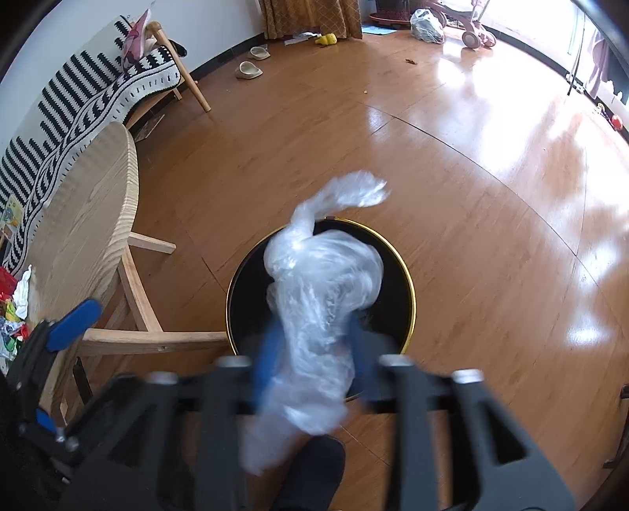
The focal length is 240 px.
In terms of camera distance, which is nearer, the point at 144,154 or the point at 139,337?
the point at 139,337

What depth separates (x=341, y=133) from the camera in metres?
0.731

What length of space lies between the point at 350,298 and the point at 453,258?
1.673 feet

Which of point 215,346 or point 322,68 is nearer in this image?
point 215,346

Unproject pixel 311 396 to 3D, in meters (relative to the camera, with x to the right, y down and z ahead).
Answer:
(-0.002, 0.068, 0.105)

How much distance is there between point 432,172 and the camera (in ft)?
1.999

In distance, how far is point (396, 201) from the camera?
1.962 ft

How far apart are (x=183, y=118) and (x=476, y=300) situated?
5.192 ft

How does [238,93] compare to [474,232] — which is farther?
[238,93]

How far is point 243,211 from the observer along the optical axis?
0.689 metres

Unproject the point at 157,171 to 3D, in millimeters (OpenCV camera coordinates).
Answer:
(-758, -419, 920)

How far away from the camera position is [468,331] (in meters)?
0.446

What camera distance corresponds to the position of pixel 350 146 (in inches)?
27.62

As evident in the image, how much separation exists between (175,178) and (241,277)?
79.7 centimetres

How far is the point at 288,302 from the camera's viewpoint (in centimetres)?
11.0

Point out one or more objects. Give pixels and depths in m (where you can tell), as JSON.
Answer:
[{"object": "bin", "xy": [408, 283], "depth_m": 0.274}, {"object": "striped blanket", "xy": [97, 90]}, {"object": "crumpled clear plastic bag", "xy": [322, 283]}]

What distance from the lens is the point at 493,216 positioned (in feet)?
1.713

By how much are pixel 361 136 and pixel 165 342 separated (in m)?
0.779
